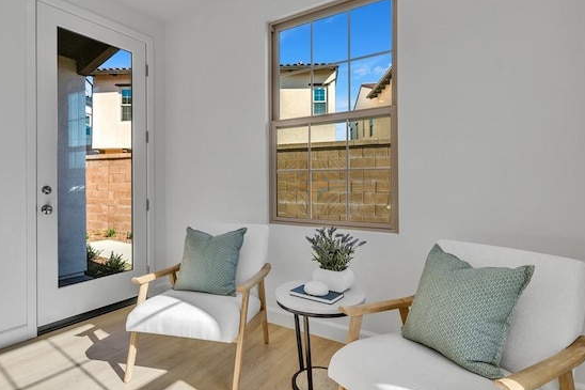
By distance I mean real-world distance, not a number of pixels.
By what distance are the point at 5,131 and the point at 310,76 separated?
218 cm

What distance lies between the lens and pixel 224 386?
193 cm

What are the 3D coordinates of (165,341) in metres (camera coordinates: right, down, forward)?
(-0.89, 1.02, 2.46)

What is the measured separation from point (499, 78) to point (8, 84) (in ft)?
10.1

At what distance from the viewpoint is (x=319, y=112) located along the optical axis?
270cm

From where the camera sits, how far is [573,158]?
181 cm

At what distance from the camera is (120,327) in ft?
8.79

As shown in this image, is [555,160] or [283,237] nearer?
[555,160]

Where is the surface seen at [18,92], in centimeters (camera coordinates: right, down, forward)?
(-191, -71, 238)

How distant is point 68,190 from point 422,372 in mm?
2728

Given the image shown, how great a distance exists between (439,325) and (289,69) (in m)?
2.14

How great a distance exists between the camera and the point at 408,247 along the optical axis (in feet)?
7.42

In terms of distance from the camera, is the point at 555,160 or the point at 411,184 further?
the point at 411,184

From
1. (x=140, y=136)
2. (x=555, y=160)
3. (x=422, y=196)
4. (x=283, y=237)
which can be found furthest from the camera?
(x=140, y=136)

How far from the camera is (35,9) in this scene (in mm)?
2467

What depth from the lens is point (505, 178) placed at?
1.97 metres

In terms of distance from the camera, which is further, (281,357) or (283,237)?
(283,237)

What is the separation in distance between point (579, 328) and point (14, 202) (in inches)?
124

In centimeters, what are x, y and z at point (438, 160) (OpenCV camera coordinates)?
(86, -20, 216)

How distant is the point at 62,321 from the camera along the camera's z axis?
2681 mm

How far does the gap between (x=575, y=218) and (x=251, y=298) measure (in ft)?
5.78

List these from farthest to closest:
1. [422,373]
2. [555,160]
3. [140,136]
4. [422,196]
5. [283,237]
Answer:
1. [140,136]
2. [283,237]
3. [422,196]
4. [555,160]
5. [422,373]

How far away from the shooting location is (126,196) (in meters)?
3.16
